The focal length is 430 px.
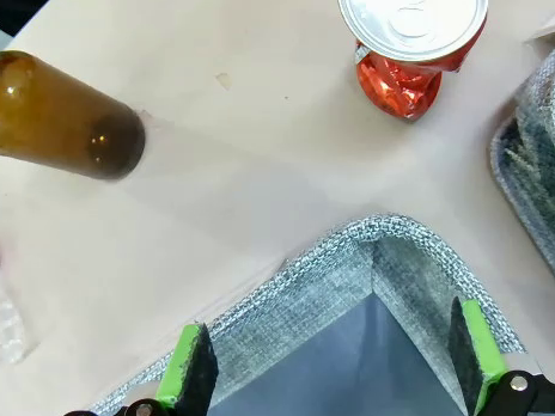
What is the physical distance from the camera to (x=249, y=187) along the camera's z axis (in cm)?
26.0

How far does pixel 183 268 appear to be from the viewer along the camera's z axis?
0.27 meters

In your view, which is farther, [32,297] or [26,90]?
[32,297]

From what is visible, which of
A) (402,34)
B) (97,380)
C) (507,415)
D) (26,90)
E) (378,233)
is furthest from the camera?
(97,380)

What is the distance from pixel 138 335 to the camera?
26.9 centimetres

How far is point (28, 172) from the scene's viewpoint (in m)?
0.30

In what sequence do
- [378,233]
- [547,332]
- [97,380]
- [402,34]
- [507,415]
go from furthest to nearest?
1. [97,380]
2. [547,332]
3. [378,233]
4. [402,34]
5. [507,415]

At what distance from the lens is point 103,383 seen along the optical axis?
0.888 feet

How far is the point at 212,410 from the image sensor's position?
0.799 feet

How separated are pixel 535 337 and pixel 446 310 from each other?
0.271ft

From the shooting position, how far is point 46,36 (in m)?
0.32

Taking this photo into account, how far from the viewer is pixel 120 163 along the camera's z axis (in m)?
0.27

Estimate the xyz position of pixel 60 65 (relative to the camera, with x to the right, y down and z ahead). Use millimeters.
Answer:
(-174, -116, 306)

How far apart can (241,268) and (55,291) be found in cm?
14.7

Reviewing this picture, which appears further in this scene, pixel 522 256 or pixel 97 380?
pixel 97 380

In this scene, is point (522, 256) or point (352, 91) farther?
point (352, 91)

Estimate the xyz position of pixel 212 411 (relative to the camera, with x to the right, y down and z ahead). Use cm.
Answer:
(-3.9, 12.5, 24.3)

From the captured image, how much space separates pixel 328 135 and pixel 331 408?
0.521ft

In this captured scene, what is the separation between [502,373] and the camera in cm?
8.8

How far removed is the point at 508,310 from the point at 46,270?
0.31m

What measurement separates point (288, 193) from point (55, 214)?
0.18 meters

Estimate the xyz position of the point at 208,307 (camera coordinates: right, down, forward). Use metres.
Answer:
(-0.042, 0.061, 0.259)

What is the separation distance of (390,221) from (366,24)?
0.229 ft
